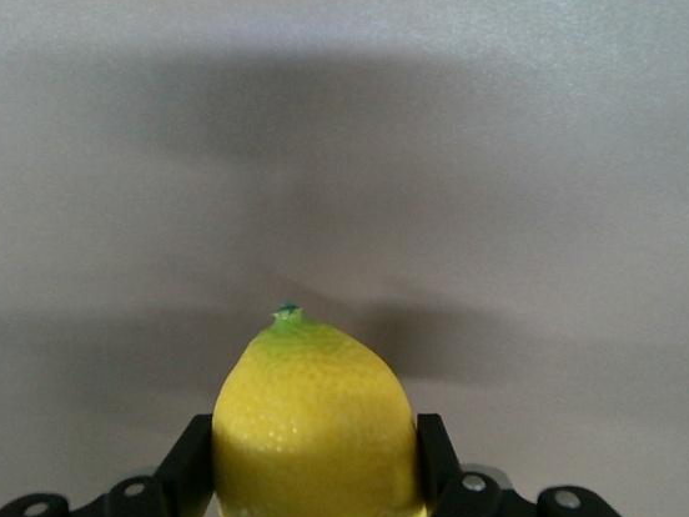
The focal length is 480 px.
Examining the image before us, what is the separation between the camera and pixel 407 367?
0.198 meters

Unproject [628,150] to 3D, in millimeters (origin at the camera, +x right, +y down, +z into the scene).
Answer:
(94, -36, 157)

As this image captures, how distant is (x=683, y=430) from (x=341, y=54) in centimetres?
19.9

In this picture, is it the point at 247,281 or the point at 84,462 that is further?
the point at 84,462

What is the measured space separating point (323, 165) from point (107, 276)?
0.102 metres

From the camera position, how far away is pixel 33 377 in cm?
22.4

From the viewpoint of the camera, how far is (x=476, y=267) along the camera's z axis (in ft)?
0.586

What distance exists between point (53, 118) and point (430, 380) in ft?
0.579

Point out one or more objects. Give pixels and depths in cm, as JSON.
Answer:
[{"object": "lemon", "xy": [312, 433], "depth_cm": 12.4}]

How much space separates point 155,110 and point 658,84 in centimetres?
16.7

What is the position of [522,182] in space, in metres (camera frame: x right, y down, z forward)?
(0.061, -0.026, 0.165)

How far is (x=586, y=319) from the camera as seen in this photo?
181 millimetres

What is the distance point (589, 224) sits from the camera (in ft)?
0.551

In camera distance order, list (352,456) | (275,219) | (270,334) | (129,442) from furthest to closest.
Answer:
(129,442), (275,219), (270,334), (352,456)

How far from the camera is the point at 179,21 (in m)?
0.159

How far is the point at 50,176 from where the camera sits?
18.5 cm

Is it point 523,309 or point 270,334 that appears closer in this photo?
point 270,334

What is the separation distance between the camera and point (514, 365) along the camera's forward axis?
0.192 m
